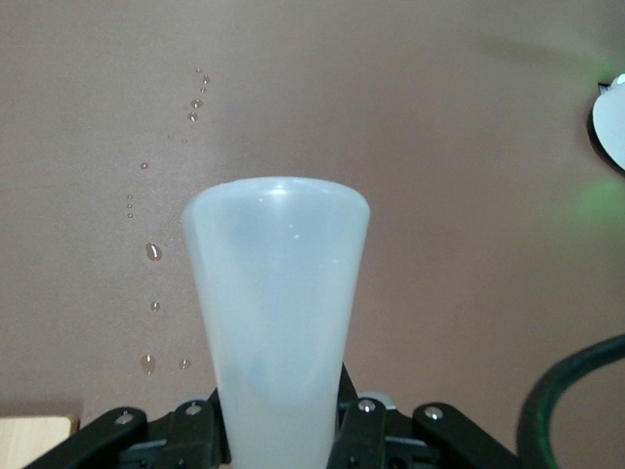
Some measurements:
Of the two, the frosted white bottle at (277, 313) and the surface at (30, 362), the one nearest the camera is the frosted white bottle at (277, 313).
The surface at (610, 428) is at a depth of 39 cm.
The surface at (534, 54) lies at roughly 54 cm from the camera.
